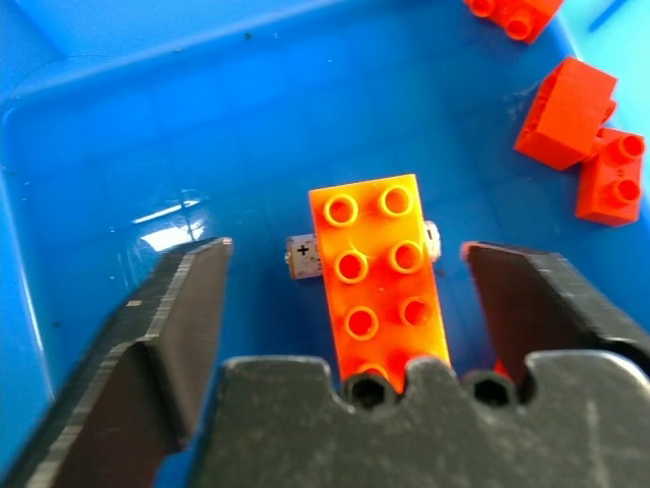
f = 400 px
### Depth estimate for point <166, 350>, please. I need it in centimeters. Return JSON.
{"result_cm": 6.4}

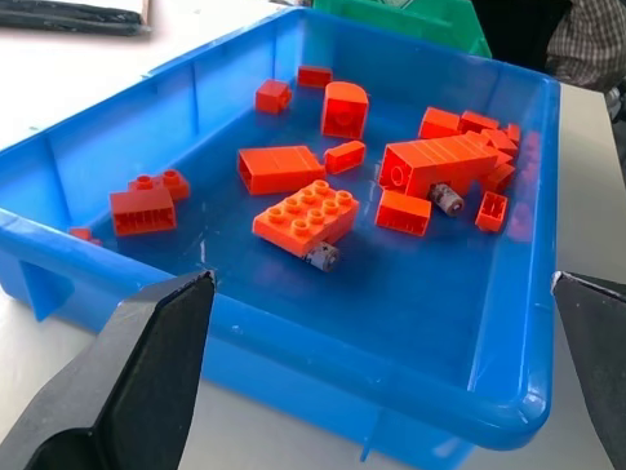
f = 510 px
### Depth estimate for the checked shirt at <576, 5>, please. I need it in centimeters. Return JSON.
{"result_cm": 83.6}

